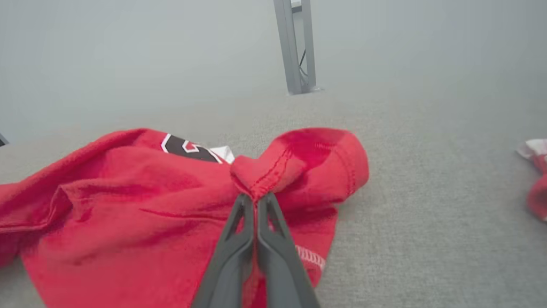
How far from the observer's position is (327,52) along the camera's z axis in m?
0.64

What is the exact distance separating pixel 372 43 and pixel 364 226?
552 mm

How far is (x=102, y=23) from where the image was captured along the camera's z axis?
61.1 cm

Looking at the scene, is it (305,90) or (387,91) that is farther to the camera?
(305,90)

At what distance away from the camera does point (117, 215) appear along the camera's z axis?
0.17m

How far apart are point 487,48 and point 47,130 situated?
1217 millimetres

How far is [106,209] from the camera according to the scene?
6.80 inches

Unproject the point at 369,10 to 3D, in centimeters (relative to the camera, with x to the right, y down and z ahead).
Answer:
(19.7, -29.4, 58.1)

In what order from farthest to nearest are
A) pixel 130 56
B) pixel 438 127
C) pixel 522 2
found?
1. pixel 130 56
2. pixel 522 2
3. pixel 438 127

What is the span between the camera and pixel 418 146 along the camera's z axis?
0.776 ft

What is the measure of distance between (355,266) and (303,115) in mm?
199

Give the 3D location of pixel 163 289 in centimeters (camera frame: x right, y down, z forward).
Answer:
(-6.4, 7.8, 14.2)

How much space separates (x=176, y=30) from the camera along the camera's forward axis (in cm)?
61.4

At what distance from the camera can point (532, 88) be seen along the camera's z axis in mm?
293

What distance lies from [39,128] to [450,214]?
1084mm

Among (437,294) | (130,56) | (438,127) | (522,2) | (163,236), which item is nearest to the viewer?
(437,294)

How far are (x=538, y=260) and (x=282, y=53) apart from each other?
1.932ft

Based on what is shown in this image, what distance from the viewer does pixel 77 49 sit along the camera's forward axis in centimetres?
64.8

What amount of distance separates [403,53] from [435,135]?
45.5 cm

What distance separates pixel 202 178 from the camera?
0.17 m

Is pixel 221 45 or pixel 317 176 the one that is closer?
pixel 317 176

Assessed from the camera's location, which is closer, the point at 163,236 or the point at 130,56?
the point at 163,236

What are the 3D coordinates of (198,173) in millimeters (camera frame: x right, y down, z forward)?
(-52, 14, 179)
